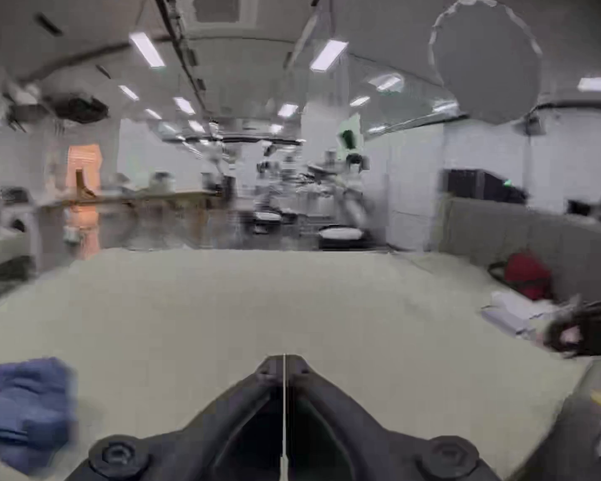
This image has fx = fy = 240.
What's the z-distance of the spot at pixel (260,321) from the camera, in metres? Looks like 0.497 m.
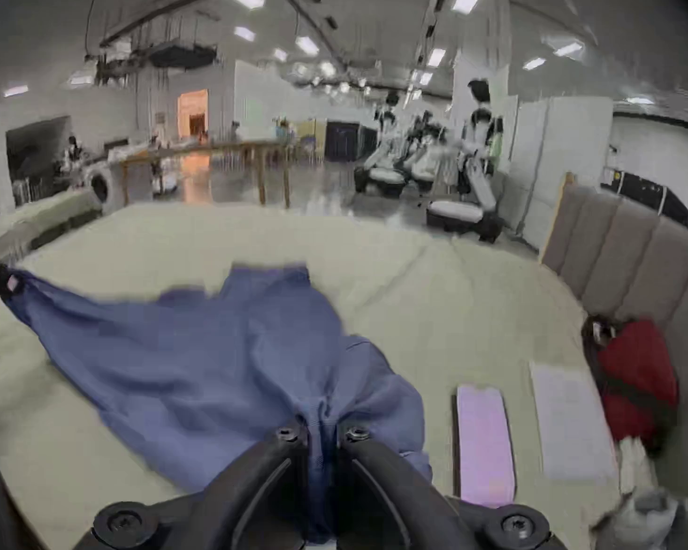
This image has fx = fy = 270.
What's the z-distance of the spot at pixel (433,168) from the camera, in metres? Looks like 4.422 m.
